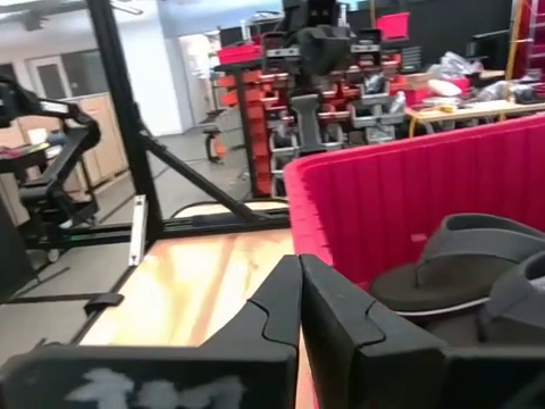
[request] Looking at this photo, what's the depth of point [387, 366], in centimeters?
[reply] I'd say 4.7 cm.
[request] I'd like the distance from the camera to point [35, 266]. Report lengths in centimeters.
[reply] Estimated at 258.0 cm.
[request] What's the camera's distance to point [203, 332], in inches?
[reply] About 19.3 in from the camera.
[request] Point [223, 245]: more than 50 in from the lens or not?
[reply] no
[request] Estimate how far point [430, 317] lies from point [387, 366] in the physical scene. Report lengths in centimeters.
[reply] 35.6 cm or so.
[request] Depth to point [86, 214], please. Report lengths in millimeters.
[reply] The camera is 3163 mm from point [86, 214].
